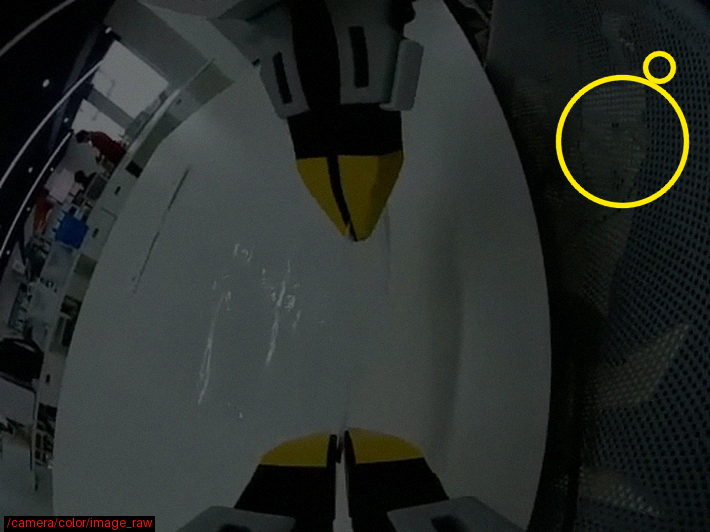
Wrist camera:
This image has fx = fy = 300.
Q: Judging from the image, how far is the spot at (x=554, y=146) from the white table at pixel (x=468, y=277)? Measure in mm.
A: 125
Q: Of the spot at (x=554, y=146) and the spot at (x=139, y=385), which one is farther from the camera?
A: spot at (x=139, y=385)
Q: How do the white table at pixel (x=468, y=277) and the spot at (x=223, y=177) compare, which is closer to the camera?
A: white table at pixel (x=468, y=277)
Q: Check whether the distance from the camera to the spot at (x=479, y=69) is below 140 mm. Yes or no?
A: no
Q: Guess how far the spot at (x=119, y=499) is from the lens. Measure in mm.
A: 235
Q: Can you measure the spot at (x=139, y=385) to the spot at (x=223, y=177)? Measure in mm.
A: 342
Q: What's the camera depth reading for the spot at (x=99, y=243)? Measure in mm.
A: 1767
